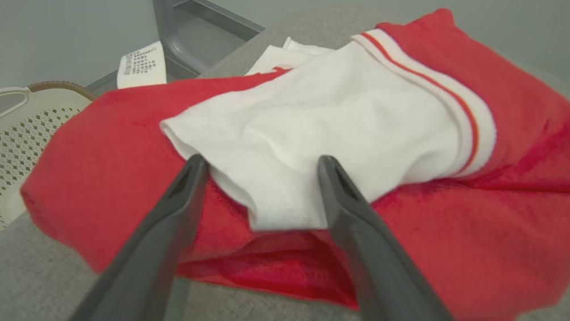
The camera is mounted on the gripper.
The garment located at (x=458, y=203) sits 11 cm from the camera.
Between point (x=171, y=134) and point (x=30, y=82), the one more in the foreground is point (x=171, y=134).
From the camera's viewpoint, the closer of point (x=71, y=38) and point (x=234, y=149) is point (x=234, y=149).
The actual distance between point (x=532, y=212) and the garment located at (x=458, y=203) is close to 3 cm.
Measured in 3D, the distance from point (x=234, y=149) to point (x=193, y=316) is 6 cm.
Point (x=363, y=270) lies at roughly 7 cm from the camera.
